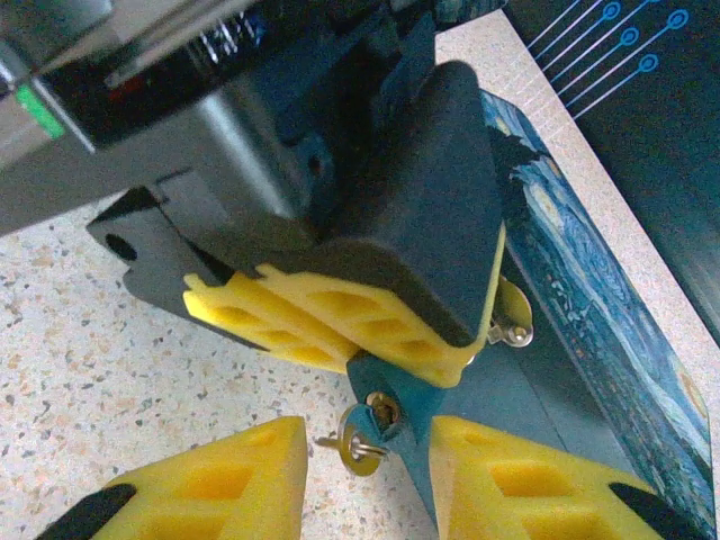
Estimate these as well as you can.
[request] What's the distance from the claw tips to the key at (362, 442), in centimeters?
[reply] 0.2
